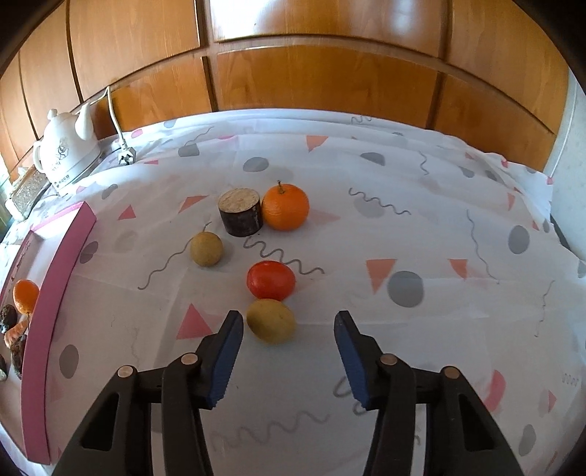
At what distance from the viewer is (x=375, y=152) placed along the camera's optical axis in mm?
232

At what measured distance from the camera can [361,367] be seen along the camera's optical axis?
0.236 ft

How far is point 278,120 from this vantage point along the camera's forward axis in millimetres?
303

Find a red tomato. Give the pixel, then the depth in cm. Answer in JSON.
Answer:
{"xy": [271, 280], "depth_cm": 13.6}

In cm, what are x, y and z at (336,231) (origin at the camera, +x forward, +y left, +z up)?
(18.8, -4.1, 2.0)

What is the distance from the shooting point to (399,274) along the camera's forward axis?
0.518 feet

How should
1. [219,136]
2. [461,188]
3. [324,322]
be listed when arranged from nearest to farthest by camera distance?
[324,322], [461,188], [219,136]

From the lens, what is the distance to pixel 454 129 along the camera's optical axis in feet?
0.916

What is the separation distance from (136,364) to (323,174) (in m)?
0.247

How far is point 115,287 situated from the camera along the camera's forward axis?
0.150 m

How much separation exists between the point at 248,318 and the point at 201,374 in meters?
0.057

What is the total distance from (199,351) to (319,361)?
0.074m

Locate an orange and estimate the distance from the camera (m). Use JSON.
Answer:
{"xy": [285, 206], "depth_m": 0.168}

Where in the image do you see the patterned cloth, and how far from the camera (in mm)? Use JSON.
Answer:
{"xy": [403, 219], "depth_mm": 195}

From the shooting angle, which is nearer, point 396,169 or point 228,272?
point 228,272

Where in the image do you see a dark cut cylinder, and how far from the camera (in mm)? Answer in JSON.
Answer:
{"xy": [240, 212], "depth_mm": 169}

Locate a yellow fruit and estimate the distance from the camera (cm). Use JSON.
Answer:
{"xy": [271, 325], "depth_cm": 12.0}

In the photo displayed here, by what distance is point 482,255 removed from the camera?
0.541 feet

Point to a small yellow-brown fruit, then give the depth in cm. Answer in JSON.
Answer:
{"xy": [206, 249], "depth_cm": 15.7}

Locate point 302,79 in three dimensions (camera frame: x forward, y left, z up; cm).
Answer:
(27.9, -2.3, 28.1)

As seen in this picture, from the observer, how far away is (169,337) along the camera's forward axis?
129mm

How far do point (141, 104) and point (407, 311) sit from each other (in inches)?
21.46

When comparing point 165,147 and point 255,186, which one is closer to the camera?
point 255,186
